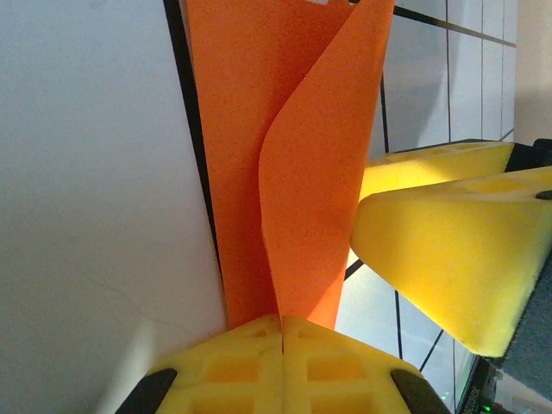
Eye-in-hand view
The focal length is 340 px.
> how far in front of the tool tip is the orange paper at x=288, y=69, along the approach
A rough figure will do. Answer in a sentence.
Projected onto the approach axis, the distance from the fingertips to the orange paper comes to 3 cm.
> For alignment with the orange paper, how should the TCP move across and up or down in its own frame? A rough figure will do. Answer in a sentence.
Aiming the tool tip at the orange paper without moving forward requires 0 cm right and 7 cm up.
